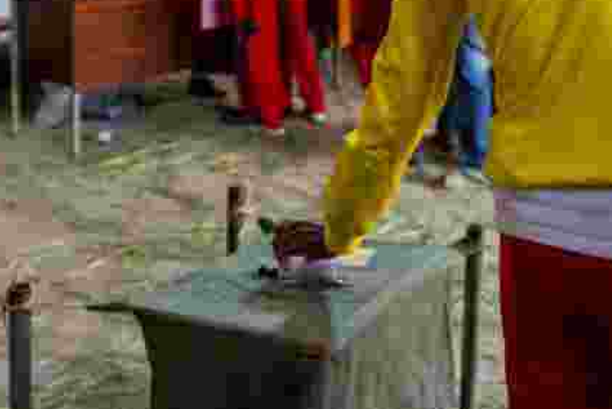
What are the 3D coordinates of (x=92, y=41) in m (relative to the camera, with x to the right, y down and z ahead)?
(-0.89, -0.69, 5.89)

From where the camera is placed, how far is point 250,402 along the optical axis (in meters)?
2.08

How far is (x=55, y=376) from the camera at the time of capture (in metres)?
3.71

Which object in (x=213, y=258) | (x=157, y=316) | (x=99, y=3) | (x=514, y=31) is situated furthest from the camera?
(x=99, y=3)

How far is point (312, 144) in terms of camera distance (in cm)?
629

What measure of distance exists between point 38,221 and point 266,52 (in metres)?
1.64

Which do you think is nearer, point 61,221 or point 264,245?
point 264,245

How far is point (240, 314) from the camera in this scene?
2.06 meters

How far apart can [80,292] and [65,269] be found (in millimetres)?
246

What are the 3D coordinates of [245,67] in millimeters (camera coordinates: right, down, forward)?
(-277, -632, 6406)

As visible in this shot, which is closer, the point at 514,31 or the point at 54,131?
the point at 514,31

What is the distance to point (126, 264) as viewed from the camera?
4.66 metres

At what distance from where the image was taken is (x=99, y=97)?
6787 mm

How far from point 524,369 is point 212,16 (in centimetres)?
469

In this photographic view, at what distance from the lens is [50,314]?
418 centimetres

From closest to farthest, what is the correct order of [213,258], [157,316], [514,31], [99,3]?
[514,31] < [157,316] < [213,258] < [99,3]

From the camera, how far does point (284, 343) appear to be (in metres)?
1.96

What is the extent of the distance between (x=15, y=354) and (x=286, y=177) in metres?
3.63

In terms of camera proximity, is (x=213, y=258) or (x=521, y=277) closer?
(x=521, y=277)

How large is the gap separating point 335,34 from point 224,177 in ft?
5.63

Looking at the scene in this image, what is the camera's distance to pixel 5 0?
296 inches

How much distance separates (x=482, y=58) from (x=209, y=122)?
5.66ft

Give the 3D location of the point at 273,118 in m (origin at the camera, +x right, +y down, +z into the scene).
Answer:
(-0.15, -0.40, 6.45)
